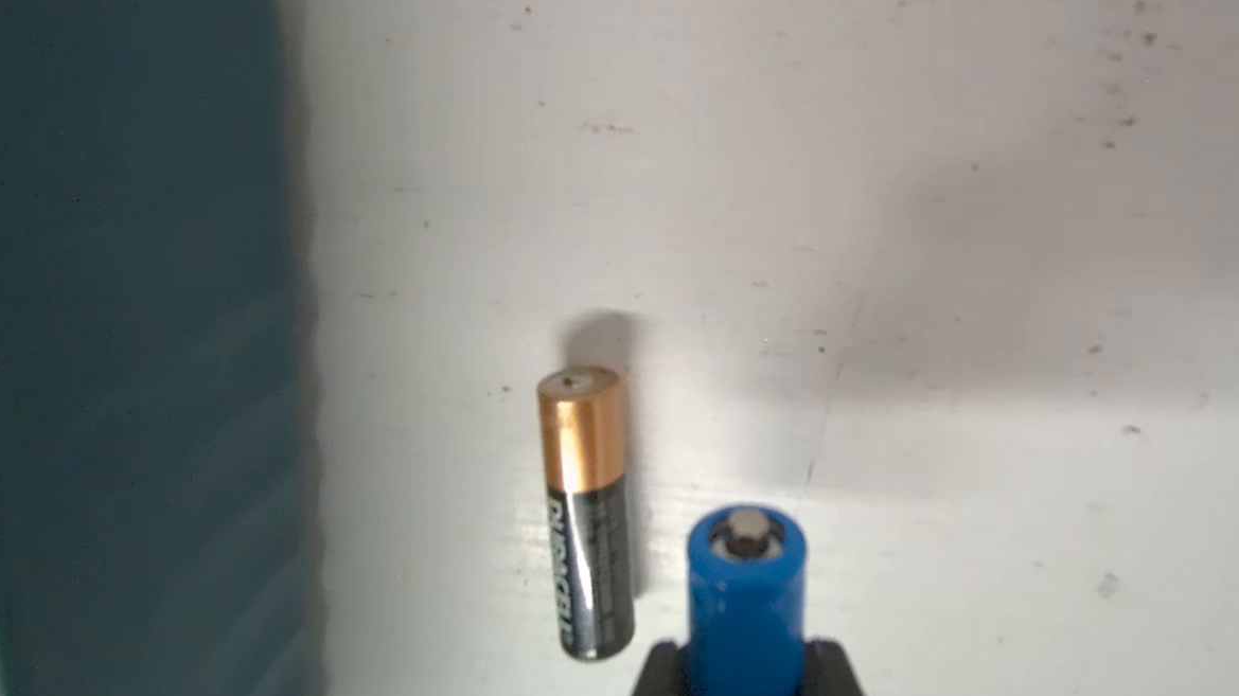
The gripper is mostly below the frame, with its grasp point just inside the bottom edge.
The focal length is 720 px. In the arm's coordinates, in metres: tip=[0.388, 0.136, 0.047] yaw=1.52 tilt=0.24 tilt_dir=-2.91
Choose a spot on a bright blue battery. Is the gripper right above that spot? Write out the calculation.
Bright blue battery: at (746, 591)
Spot straight below the gripper: (728, 684)
Error right in the picture ≈ 0.003 m
Error up in the picture ≈ 0.022 m
Picture right, in the arm's axes = (cos(yaw), sin(yaw)) = (cos(1.52), sin(1.52)) = (0.051, 0.999)
Picture up, in the arm's axes = (-sin(yaw), cos(yaw)) = (-0.999, 0.051)
Move = error right × picture right + error up × picture up = 0.003 × (0.051, 0.999) + 0.022 × (-0.999, 0.051) = (-0.022, 0.004) m
Goal = tip + move = (0.388, 0.136) + (-0.022, 0.004) = (0.366, 0.140) m
Distance to move = √((-0.022)² + 0.004²) = 0.022 m
Lined up (within 0.02 m)? 0.022 ≥ 0.02, so no
